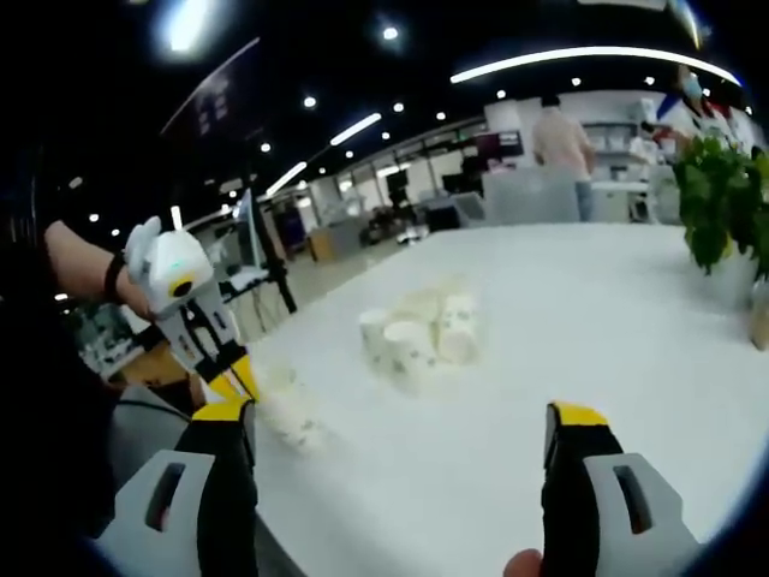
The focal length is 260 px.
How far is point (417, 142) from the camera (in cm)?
504.6
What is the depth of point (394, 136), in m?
5.060
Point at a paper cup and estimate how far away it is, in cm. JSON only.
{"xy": [458, 325], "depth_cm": 33.4}
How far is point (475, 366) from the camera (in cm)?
32.6
